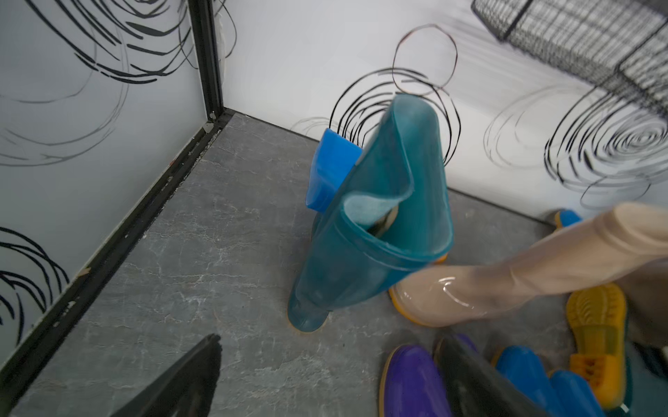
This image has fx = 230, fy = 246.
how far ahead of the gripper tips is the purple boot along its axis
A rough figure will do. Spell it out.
ten centimetres
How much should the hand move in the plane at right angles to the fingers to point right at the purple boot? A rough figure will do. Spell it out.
right by ten centimetres and down by twenty-three centimetres
